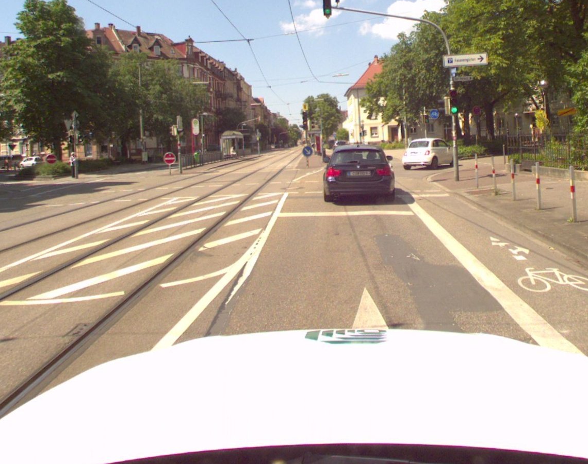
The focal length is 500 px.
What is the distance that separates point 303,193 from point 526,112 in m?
58.5

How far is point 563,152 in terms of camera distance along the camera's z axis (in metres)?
14.4

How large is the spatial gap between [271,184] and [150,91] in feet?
133

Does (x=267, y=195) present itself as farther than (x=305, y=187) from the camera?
No

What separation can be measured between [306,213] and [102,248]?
416 centimetres

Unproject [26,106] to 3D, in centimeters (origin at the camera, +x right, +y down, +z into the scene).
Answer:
(-1869, -891, 3610)

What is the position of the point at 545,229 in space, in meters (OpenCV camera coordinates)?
(3.86, -0.03, 7.42)

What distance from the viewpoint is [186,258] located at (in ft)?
22.6

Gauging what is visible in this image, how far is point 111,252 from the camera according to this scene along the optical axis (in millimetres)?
7599

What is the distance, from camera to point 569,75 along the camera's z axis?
1224cm

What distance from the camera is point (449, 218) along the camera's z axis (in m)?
9.34

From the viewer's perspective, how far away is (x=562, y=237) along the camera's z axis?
6798mm

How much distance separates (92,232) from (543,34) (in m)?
23.4

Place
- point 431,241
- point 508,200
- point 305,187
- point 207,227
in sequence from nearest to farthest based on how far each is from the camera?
1. point 431,241
2. point 207,227
3. point 508,200
4. point 305,187

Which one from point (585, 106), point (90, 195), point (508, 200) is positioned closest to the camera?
point (508, 200)

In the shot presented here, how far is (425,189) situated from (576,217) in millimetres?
6889

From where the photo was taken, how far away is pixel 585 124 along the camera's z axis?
41.2ft

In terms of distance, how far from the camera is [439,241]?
24.5ft

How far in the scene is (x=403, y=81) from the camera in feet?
115

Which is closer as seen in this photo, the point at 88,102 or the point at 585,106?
the point at 585,106

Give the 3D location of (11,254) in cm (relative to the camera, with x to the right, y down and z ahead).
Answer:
(-412, 26, 798)

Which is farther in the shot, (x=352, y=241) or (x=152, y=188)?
(x=152, y=188)

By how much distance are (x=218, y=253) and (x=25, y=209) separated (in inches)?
419
